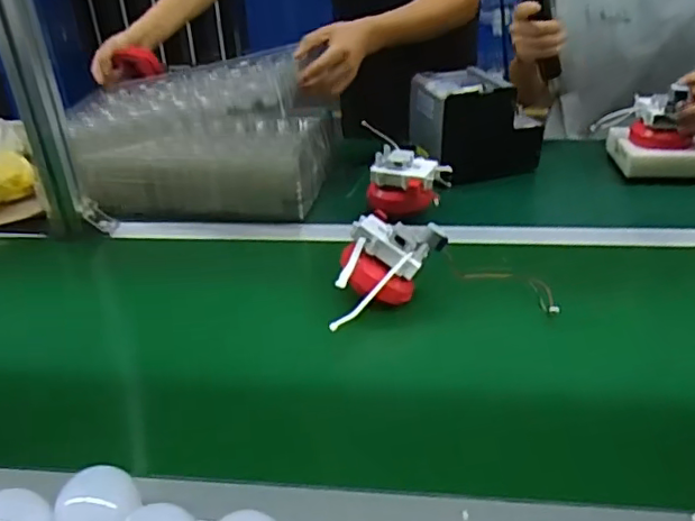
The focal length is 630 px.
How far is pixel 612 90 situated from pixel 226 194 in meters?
0.717

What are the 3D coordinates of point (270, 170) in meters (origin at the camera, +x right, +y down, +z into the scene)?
(-0.108, -0.126, 0.876)

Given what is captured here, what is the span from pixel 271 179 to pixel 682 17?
0.712m

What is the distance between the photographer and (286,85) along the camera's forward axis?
819mm

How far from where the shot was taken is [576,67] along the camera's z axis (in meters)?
1.165

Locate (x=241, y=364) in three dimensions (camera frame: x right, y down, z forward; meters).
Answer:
(-0.166, 0.163, 0.983)

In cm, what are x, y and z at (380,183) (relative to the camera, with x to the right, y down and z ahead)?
(4.4, -10.6, 87.0)

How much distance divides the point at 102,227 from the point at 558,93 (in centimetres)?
85.3

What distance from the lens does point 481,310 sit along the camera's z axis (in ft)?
3.130

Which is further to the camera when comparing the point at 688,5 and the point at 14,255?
the point at 688,5

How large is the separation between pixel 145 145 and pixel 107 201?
98 millimetres

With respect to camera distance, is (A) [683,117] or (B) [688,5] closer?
(A) [683,117]

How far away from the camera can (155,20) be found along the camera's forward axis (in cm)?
114.1

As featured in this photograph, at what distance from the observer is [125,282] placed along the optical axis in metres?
0.937

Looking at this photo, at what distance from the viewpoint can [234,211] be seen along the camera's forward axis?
2.974 feet

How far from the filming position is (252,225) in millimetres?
915

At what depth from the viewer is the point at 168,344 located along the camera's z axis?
96.7cm

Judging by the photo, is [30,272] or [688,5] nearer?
[30,272]

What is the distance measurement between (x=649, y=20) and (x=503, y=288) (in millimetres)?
522

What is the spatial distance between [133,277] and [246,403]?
0.262m

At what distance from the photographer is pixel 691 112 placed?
91.8cm
